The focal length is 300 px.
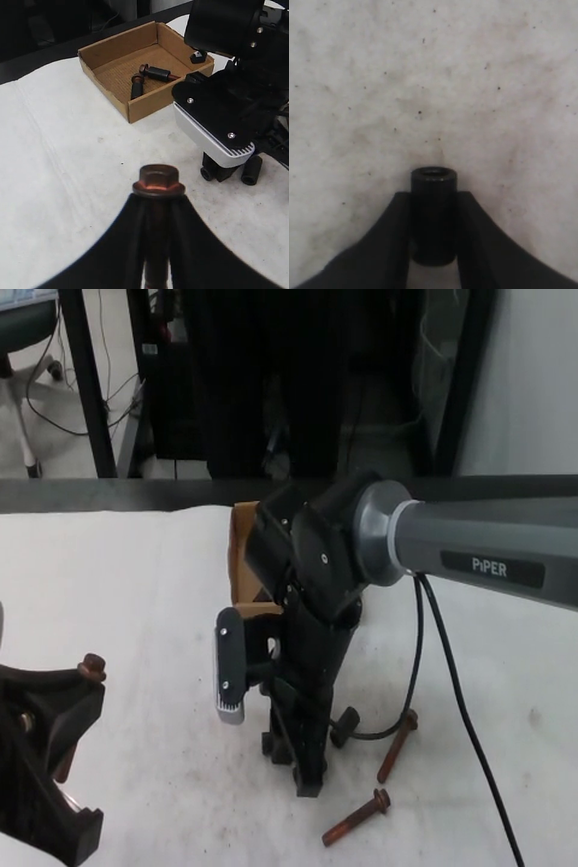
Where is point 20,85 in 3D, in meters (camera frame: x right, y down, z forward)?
(-0.199, -0.095, 0.480)

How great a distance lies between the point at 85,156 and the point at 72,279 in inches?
12.81

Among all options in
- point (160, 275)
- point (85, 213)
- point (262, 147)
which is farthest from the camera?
point (85, 213)

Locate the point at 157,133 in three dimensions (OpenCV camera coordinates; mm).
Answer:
(18, -15, 403)

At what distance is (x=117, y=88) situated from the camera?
466 millimetres

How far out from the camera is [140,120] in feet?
1.38

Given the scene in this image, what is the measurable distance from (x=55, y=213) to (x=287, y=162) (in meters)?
0.24

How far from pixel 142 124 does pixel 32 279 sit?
0.727ft

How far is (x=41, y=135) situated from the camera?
16.14 inches

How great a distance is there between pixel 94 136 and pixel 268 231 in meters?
0.24

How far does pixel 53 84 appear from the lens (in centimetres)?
47.9

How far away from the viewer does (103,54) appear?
0.49 metres

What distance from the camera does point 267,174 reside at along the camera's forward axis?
0.35 m

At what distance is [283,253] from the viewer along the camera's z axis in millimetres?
295

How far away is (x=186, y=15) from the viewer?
0.60 meters

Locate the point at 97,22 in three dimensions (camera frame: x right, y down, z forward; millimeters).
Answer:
(-305, -789, 1909)

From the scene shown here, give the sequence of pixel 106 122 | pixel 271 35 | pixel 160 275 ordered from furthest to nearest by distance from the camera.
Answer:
pixel 106 122
pixel 271 35
pixel 160 275

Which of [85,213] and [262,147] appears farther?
[85,213]

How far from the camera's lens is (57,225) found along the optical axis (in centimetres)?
32.6

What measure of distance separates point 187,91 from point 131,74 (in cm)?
26.8

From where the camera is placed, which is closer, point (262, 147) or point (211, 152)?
point (211, 152)

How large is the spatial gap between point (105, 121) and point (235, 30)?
0.815 feet

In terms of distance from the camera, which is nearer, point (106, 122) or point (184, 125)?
point (184, 125)
